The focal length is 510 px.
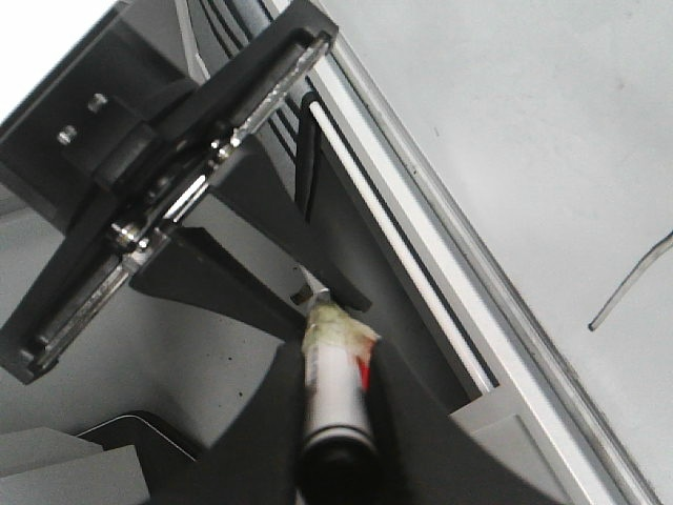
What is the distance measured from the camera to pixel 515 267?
285 millimetres

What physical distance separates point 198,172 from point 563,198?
0.526 feet

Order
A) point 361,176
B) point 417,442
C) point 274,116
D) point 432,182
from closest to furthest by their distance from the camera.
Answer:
point 417,442, point 432,182, point 361,176, point 274,116

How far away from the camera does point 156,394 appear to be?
3.570 ft

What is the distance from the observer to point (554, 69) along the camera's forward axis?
0.696 feet

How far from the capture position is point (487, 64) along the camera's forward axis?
24.8cm

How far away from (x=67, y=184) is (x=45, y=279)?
0.032 m

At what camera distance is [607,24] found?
0.184 meters

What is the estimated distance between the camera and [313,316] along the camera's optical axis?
0.446ft

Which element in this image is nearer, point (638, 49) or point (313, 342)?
point (313, 342)

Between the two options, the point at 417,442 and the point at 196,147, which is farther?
the point at 196,147

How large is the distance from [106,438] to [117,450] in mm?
180

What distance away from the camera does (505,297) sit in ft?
0.985

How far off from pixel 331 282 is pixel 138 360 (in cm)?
107.1

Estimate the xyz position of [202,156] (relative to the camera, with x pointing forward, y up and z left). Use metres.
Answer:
(0.175, 0.029, 0.047)

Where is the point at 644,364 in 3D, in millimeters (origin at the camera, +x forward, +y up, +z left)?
(227, -54, -133)

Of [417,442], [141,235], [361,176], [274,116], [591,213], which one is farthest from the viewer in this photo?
[274,116]

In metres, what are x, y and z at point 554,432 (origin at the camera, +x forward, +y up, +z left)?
(0.308, -0.113, -0.127)

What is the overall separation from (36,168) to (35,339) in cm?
5.8

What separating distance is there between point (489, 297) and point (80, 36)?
0.888ft

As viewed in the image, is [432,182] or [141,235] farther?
[432,182]

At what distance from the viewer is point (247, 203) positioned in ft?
0.569

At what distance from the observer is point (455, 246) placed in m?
0.349
